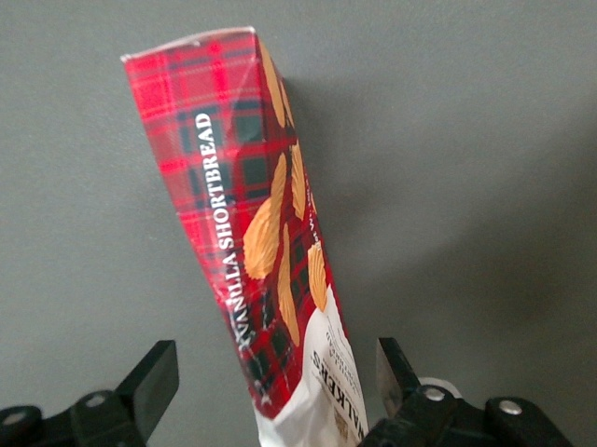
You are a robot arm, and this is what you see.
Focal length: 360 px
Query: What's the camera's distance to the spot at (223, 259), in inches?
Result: 4.3 in
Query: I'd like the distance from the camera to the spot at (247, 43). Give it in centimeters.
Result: 10.5 cm
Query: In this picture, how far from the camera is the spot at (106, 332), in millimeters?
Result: 235 mm
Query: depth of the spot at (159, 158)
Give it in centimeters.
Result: 10.9 cm
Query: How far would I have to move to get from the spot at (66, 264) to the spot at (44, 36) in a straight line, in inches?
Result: 5.1 in
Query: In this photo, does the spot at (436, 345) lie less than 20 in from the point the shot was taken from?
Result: yes
